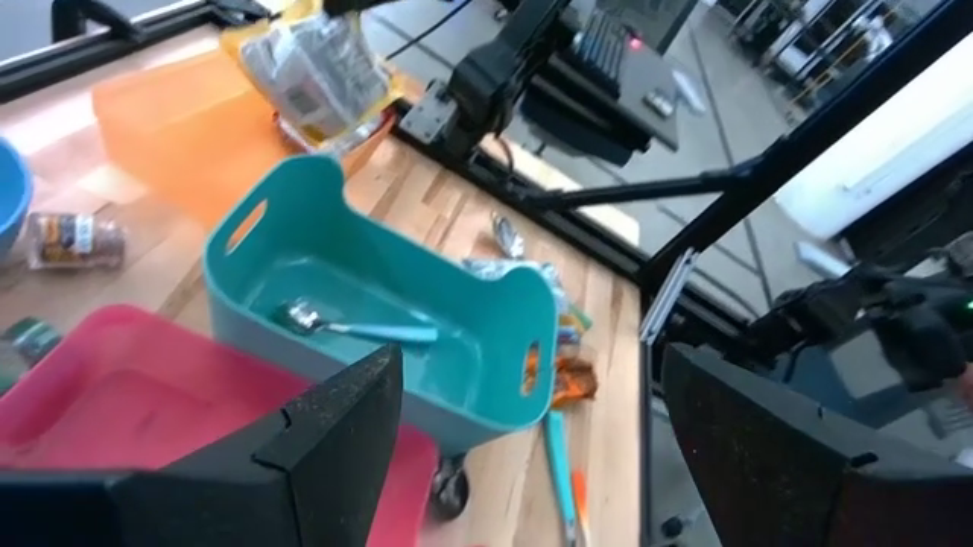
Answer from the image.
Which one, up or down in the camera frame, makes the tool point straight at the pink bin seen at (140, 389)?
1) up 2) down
2) down
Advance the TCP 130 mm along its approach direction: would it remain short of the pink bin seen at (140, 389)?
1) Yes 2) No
1) Yes
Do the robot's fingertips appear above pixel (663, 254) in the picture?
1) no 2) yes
1) no
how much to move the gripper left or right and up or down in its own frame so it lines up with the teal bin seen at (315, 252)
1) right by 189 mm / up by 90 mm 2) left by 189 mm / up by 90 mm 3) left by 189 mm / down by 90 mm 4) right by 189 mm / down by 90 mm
3) left by 189 mm / down by 90 mm
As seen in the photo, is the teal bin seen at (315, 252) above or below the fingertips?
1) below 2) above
2) above
